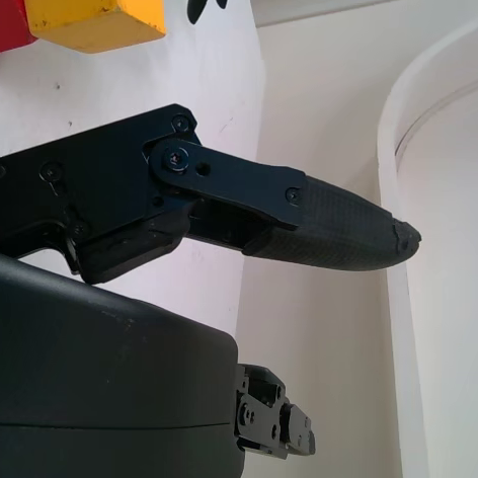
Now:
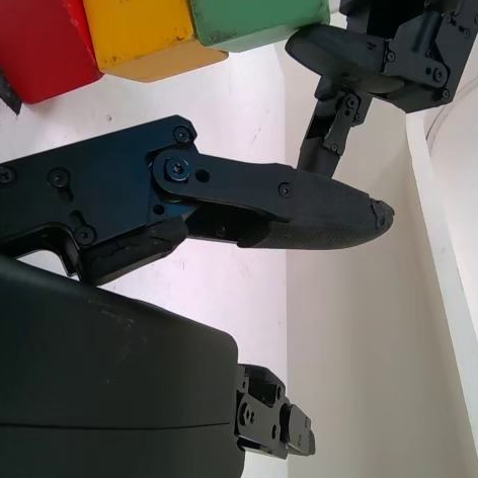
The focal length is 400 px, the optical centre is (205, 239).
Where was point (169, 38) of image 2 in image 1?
[95, 9]
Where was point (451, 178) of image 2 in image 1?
[414, 190]
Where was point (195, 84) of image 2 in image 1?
[163, 67]
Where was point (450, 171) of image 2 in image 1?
[414, 183]
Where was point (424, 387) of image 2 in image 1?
[364, 386]
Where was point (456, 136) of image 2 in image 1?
[424, 149]
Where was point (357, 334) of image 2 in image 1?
[308, 331]
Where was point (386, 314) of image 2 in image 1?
[337, 314]
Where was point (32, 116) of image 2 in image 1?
out of view
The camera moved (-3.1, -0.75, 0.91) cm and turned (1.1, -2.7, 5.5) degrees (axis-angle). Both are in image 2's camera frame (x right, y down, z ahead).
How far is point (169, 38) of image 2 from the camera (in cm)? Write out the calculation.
Match in image 1: (95, 9)
Lens distortion: small
Corrected for the turn = (95, 9) rotated by (-1.1, 2.7, -5.5) degrees = (95, 32)
Parallax in x = 95 - 169 = -74 px
Pixels from centre = 95 - 205 = -110 px
Depth = (focal length · move right - pixels from centre · move ahead) / parallax = (400 · (-3.1) - (-110) · 0.91) / (-74) = (-1240 - (-100.1)) / (-74) = -1139.9 / (-74) = 15.4 cm
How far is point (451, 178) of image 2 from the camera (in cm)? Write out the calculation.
Match in image 1: (414, 190)
Lens distortion: small
Corrected for the turn = (414, 190) rotated by (-1.1, 2.7, -5.5) degrees = (432, 175)
Parallax in x = 432 - 451 = -19 px
Pixels from centre = 432 - 205 = 227 px
Depth = (focal length · move right - pixels from centre · move ahead) / parallax = (400 · (-3.1) - 227 · 0.91) / (-19) = (-1240 - 206.57) / (-19) = -1446.57 / (-19) = 76.1 cm
